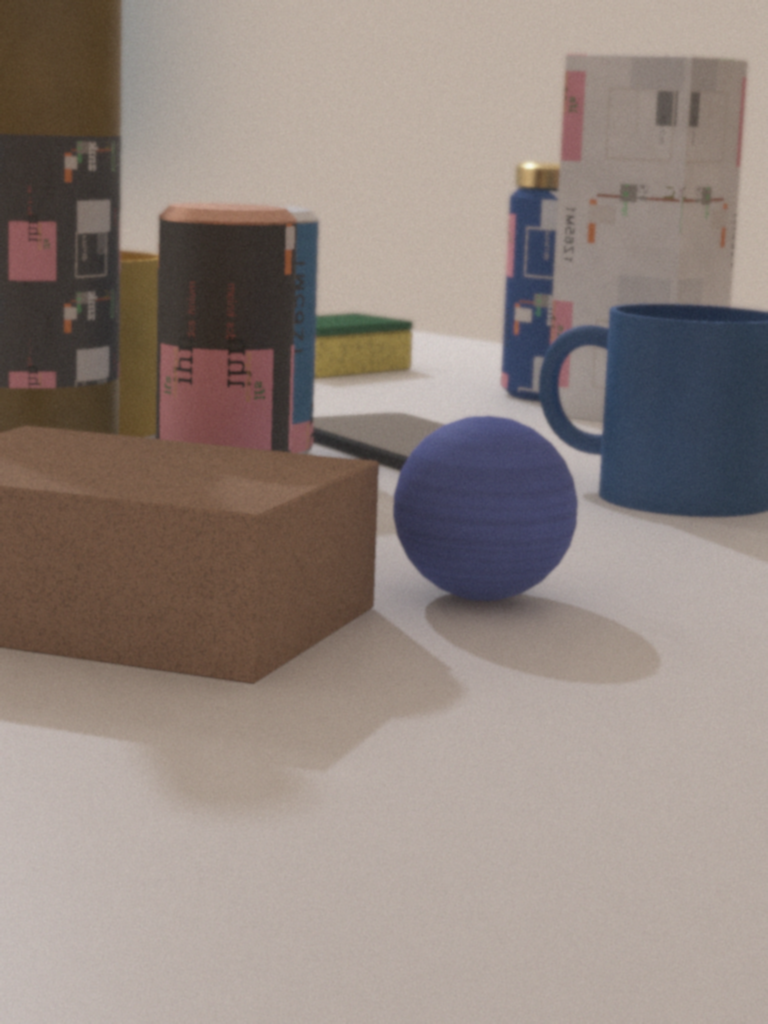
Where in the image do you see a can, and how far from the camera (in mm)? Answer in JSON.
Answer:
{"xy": [226, 325], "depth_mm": 743}

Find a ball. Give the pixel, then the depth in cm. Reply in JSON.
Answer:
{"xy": [485, 508], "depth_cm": 68.2}

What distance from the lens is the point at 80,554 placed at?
2.029 ft

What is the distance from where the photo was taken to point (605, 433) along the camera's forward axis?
906 mm

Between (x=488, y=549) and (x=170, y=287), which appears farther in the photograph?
(x=170, y=287)

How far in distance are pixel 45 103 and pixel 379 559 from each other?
277 mm

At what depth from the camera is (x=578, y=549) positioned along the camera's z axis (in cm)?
80.7

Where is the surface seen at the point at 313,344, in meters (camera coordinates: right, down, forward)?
(-0.035, -0.082, 0.975)

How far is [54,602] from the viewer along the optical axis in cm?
62.5

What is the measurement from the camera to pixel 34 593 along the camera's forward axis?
0.63m

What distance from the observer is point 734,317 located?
3.054 ft

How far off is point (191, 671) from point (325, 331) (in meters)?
0.67

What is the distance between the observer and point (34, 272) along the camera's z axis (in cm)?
90.5

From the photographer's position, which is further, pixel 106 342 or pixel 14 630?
pixel 106 342

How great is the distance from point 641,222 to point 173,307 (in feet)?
1.38

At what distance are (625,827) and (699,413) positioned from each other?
1.310 ft

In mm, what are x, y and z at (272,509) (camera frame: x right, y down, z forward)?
(-34, -1, 605)

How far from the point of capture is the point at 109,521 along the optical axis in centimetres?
61.3

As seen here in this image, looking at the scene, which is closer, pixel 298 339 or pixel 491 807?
pixel 491 807
